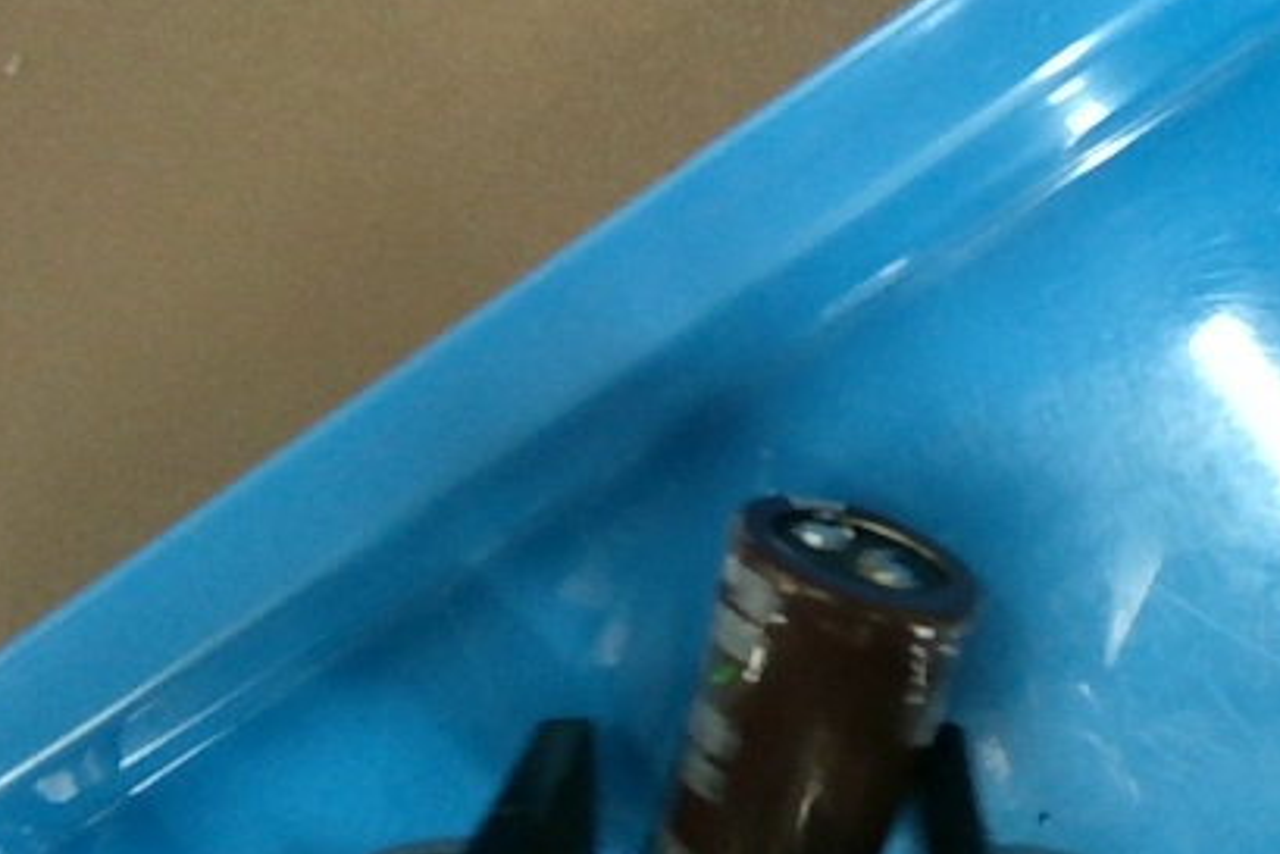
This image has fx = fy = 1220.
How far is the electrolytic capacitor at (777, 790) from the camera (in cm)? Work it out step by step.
Real span ≈ 2.3 cm
Opposite edges: (681, 763), (889, 822)
Span in pixels = √((889 - 681)² + (822 - 763)²) = 216 px
Depth = focal length × real span / span in pixels = 1220 × 2.3 / 216 = 13.0 cm
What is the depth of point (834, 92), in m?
0.113
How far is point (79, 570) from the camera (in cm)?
16.3
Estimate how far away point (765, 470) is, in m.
0.151
